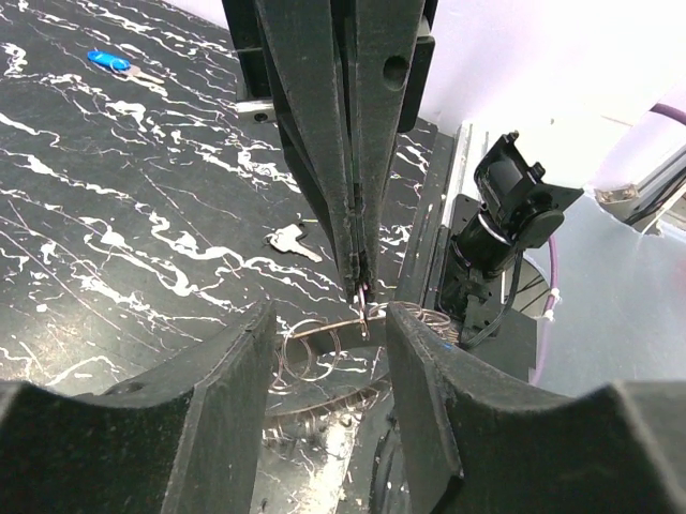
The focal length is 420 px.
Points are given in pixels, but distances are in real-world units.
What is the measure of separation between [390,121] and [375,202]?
0.03 meters

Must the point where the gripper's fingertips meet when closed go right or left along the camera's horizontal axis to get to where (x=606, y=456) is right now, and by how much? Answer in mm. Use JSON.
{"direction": "right", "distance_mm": 25}

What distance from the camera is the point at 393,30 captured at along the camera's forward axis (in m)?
0.12

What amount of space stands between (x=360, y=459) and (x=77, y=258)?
11.04 inches

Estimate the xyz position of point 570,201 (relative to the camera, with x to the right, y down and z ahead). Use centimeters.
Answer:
(21.4, -5.3, 37.8)

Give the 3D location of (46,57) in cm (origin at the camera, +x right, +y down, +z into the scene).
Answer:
(-33.5, -23.6, 48.1)

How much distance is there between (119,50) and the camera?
529 millimetres

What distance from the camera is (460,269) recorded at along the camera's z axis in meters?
0.46

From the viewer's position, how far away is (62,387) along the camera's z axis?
285 millimetres

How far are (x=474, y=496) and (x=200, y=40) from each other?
0.68 meters

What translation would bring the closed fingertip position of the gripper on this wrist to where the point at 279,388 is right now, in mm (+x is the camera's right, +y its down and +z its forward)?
(-42, 83, 181)

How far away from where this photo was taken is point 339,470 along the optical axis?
0.31 metres

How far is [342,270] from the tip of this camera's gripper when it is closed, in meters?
0.02

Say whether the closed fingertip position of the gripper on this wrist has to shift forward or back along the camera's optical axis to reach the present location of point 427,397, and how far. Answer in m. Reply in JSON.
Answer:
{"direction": "back", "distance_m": 0.063}

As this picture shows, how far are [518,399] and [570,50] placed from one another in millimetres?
655

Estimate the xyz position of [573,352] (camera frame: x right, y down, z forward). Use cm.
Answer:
(25.8, 10.0, 45.0)

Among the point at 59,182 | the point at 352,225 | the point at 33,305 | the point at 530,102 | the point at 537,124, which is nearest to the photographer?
the point at 352,225

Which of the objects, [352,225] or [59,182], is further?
[59,182]

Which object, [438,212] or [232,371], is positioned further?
[438,212]

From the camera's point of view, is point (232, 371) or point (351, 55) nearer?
point (232, 371)

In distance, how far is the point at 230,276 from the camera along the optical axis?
0.38m

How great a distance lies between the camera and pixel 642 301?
1.775ft

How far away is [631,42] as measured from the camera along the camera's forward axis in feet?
1.01

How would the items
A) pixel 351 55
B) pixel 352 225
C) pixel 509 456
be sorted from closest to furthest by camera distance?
pixel 509 456
pixel 351 55
pixel 352 225

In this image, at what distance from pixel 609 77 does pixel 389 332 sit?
30.5 centimetres

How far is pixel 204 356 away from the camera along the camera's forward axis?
93 millimetres

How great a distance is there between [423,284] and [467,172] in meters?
0.23
